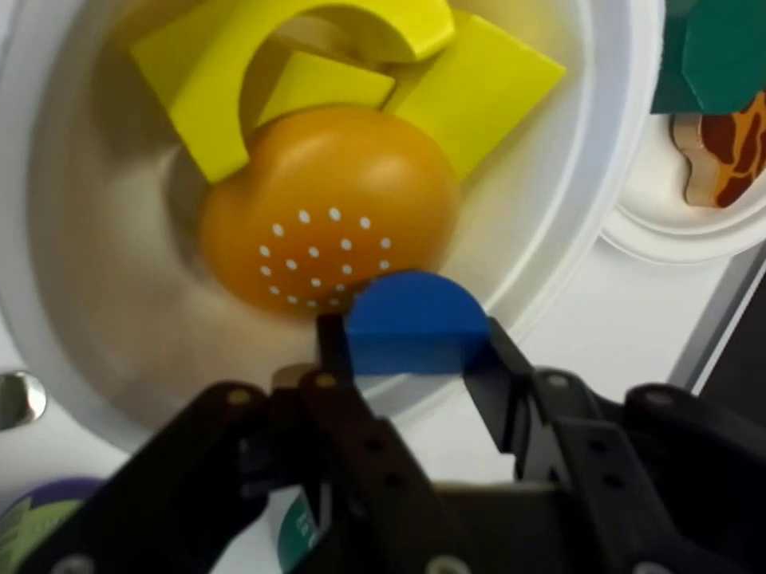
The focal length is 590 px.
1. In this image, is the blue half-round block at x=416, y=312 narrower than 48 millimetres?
yes
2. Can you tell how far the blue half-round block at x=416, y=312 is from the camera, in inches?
6.0 inches.
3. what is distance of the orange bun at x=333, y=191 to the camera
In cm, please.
14.4 centimetres or so.
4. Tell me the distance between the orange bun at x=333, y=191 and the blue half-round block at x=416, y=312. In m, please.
I get 0.038 metres.
